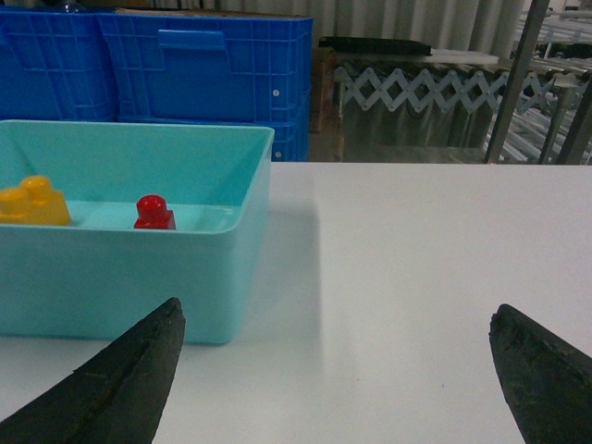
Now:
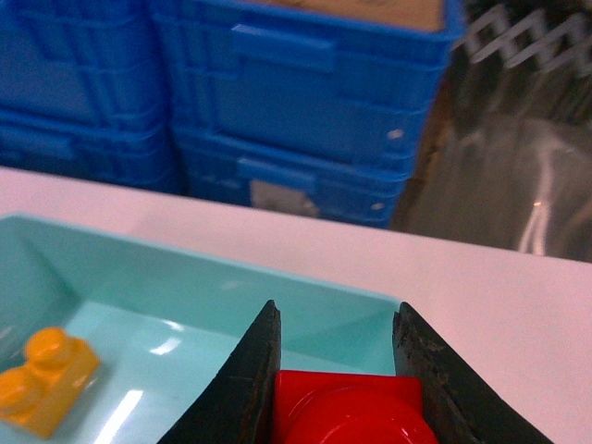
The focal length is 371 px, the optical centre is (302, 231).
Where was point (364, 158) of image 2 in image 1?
[261, 117]
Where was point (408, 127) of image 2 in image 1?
[283, 86]
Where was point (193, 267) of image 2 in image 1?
[138, 135]
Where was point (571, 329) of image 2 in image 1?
[409, 188]
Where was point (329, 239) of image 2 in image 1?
hidden
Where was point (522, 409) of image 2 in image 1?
[374, 218]
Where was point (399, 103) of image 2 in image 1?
[272, 69]
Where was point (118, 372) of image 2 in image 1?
[85, 223]
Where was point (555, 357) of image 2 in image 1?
[398, 199]
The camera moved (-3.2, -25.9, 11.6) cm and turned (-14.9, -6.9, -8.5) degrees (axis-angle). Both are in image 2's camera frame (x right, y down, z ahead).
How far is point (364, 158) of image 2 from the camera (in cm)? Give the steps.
In image 1: (261, 117)
Lens distortion: small
With the camera's turn undone = (261, 117) rotated by (14.9, 6.9, 8.5) degrees = (331, -2)
Parallax in y = -2 - 158 = -160 px
Pixels from centre = -2 - 231 = -233 px
Depth = (focal length * move down - pixels from centre * move ahead) / parallax = (371 * (-25.9) - (-233) * 11.6) / (-160) = (-9608.9 - (-2702.8)) / (-160) = -6906.1 / (-160) = 43.2 cm
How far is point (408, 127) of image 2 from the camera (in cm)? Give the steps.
In image 1: (283, 86)
Lens distortion: small
With the camera's turn undone = (283, 86) rotated by (14.9, 6.9, 8.5) degrees = (362, -40)
Parallax in y = -40 - 127 = -167 px
Pixels from centre = -40 - 231 = -271 px
Depth = (focal length * move down - pixels from centre * move ahead) / parallax = (371 * (-25.9) - (-271) * 11.6) / (-167) = (-9608.9 - (-3143.6)) / (-167) = -6465.3 / (-167) = 38.7 cm
